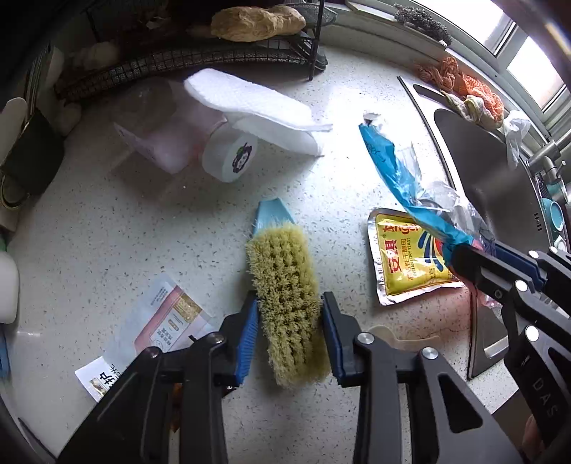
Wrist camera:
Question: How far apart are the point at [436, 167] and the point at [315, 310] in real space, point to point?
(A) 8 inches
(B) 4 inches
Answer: (A) 8 inches

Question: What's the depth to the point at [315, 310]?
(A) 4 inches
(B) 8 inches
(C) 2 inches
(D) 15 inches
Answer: (A) 4 inches

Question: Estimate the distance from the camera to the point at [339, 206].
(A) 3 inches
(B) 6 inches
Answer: (B) 6 inches

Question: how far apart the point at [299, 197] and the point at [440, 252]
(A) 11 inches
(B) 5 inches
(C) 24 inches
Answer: (B) 5 inches

